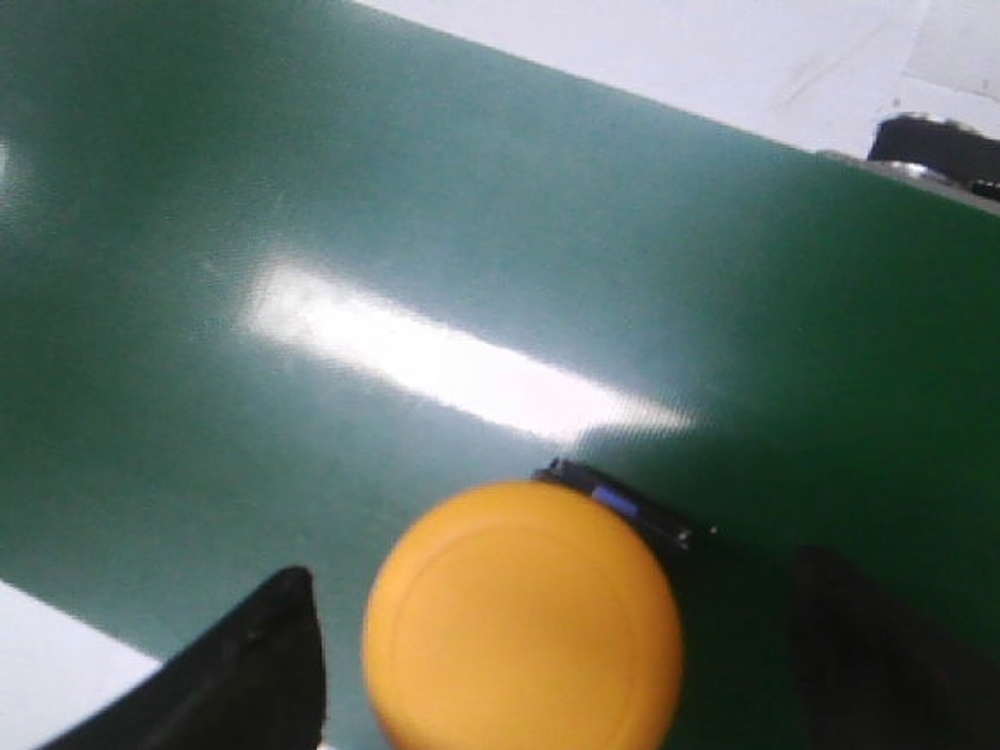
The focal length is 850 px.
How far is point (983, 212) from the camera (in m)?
0.169
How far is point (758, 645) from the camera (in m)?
0.168
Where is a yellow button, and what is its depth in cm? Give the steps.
Location: (522, 628)
Edge pixels: (387, 735), (660, 571)
Span in pixels = √((660 − 387)² + (735 − 571)²) = 318 px
Real span ≈ 4.4 cm
Distance from the camera = focal length × real span / span in pixels = 850 × 4.4 / 318 = 11.8 cm
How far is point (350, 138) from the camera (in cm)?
19.1
